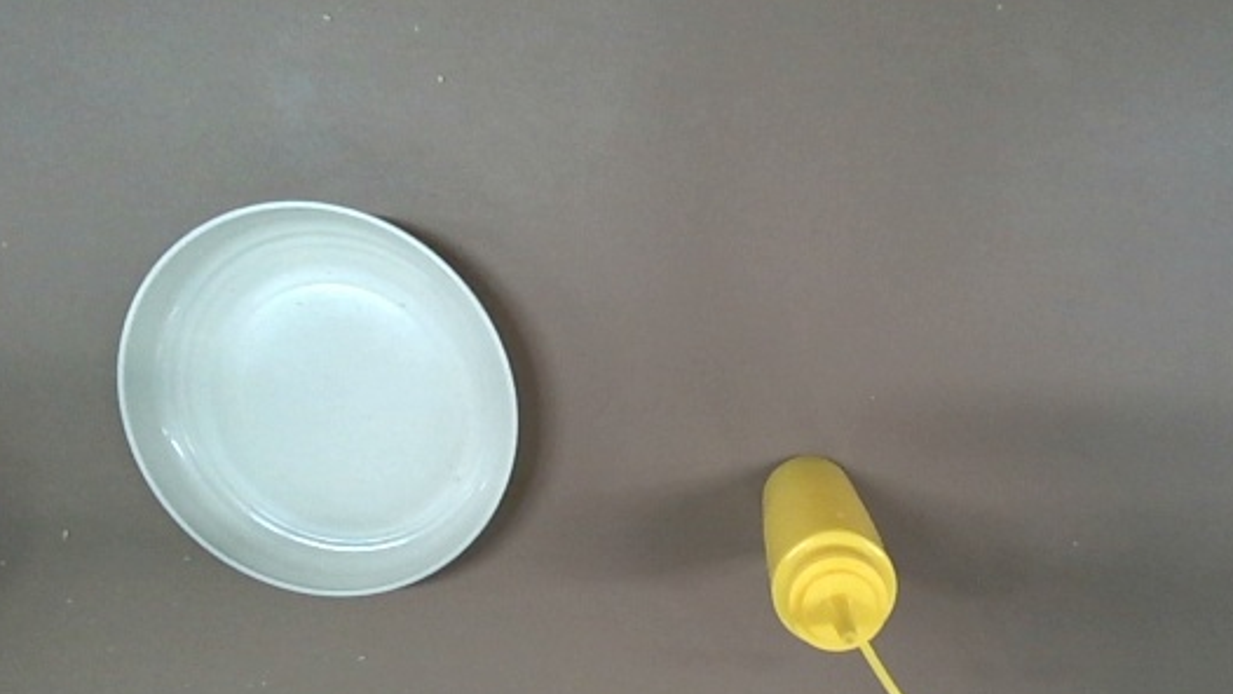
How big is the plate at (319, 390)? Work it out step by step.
Actual span ≈ 19.9 cm
Edge pixels: (168, 250), (465, 547)
Span in pixels = √((465 − 168)² + (547 − 250)²) = 420 px
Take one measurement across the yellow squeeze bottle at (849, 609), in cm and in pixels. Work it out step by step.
Actual span ≈ 4.1 cm
Edge pixels: (789, 628), (894, 596)
Span in pixels = √((894 − 789)² + (628 − 596)²) = 110 px
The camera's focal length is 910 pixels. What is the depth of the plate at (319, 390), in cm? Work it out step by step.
Distance = focal length × actual span ÷ span in pixels = 910 × 19.9 ÷ 420 = 43.1 cm
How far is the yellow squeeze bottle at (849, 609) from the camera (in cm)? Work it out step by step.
Distance = focal length × actual span ÷ span in pixels = 910 × 4.1 ÷ 110 = 33.9 cm
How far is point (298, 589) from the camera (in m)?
0.470
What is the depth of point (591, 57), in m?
0.428
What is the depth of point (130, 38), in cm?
42.8
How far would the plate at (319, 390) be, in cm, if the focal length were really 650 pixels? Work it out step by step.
Distance = focal length × actual span ÷ span in pixels = 650 × 19.9 ÷ 420 = 30.8 cm
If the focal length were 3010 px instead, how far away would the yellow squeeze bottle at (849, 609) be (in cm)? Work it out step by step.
Distance = focal length × actual span ÷ span in pixels = 3010 × 4.1 ÷ 110 = 112.2 cm
